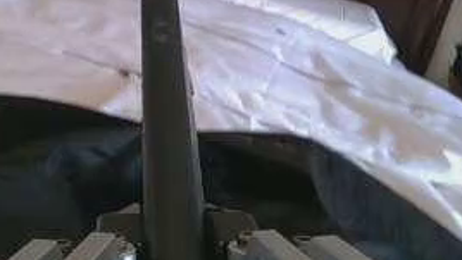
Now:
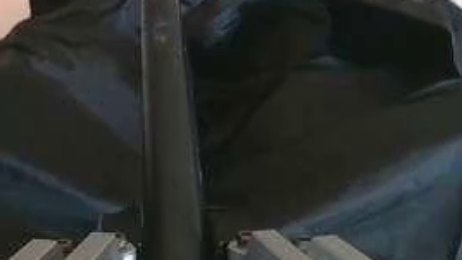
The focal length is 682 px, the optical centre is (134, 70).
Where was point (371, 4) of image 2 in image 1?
[254, 154]
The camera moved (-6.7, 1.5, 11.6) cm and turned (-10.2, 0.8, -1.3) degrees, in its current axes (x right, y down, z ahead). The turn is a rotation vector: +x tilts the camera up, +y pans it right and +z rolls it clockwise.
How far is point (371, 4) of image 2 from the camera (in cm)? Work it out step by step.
Match in image 1: (254, 154)
Lens distortion: small
Without the rotation = (254, 154) rotated by (10.2, -0.8, 1.3) degrees = (243, 35)
Parallax in x = 243 - 371 = -128 px
Pixels from centre = 243 - 134 = 109 px
Depth = (focal length * move right - pixels from centre * move ahead) / parallax = (682 * (-6.7) - 109 * 11.6) / (-128) = (-4569.4 - 1264.4) / (-128) = -5833.8 / (-128) = 45.6 cm
